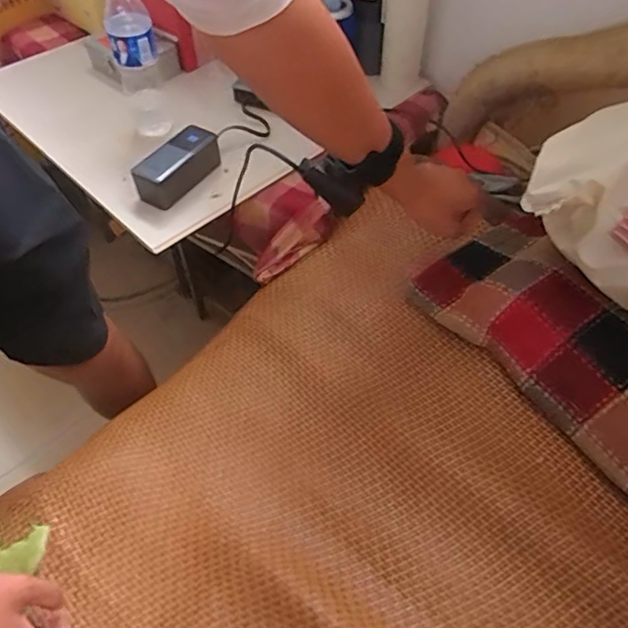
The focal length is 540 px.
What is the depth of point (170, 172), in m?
0.73
